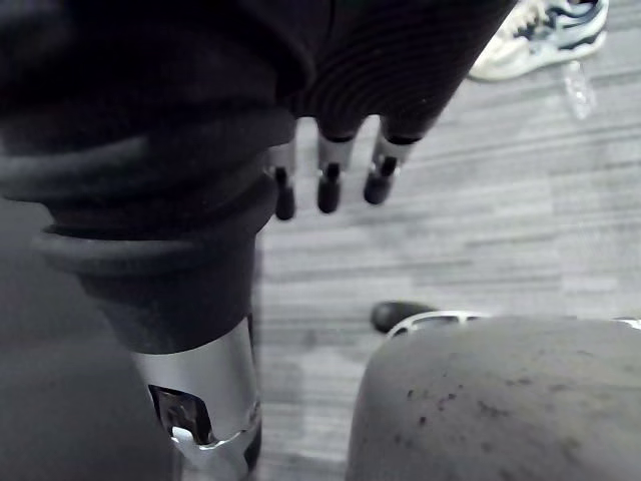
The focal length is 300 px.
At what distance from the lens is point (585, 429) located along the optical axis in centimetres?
6.2

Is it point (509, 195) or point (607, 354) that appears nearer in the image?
point (607, 354)

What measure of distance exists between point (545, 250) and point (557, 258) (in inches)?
0.81

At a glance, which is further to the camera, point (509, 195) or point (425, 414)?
point (509, 195)

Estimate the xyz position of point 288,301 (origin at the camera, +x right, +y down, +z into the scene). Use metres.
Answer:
(-0.048, 0.098, 0.609)

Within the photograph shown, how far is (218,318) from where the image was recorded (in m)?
0.065

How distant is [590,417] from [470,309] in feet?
1.615

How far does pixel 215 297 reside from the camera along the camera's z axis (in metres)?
0.062

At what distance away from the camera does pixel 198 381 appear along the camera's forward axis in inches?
2.72

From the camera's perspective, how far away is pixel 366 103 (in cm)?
8.5

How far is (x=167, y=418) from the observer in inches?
2.90

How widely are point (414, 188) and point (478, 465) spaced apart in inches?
21.70

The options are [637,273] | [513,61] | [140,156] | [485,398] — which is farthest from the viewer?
[513,61]

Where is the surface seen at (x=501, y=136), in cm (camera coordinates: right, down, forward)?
(33.4, -20.5, 53.3)

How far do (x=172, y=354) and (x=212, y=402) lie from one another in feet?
0.060

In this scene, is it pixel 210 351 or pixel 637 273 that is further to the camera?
pixel 637 273

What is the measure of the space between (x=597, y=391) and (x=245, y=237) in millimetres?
89

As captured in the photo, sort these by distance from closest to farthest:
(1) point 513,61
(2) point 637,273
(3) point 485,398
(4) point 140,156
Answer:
(4) point 140,156, (3) point 485,398, (2) point 637,273, (1) point 513,61

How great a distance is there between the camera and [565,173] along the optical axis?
49.5 centimetres

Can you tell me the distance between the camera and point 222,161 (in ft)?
0.170

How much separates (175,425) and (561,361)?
0.104 metres

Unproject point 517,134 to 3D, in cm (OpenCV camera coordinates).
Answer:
(35.8, -20.6, 52.6)

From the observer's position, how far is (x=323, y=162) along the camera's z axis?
5.38 inches
